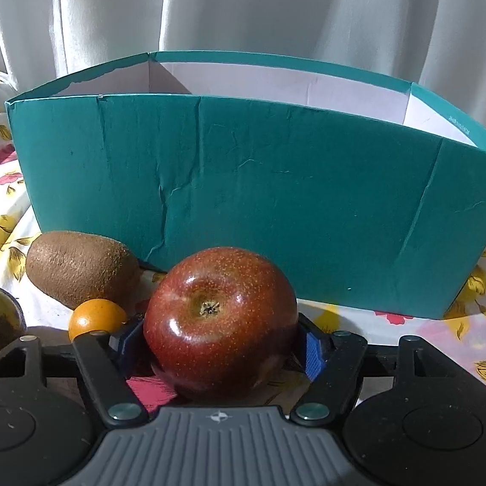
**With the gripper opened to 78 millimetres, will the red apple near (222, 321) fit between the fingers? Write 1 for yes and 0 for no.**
1

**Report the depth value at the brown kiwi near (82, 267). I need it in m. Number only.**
0.153

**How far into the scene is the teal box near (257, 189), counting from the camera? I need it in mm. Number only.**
140

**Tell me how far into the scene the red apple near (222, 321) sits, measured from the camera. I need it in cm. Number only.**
10.0

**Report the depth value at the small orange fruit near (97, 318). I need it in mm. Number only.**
127

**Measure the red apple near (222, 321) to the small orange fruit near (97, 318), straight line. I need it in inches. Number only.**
2.3

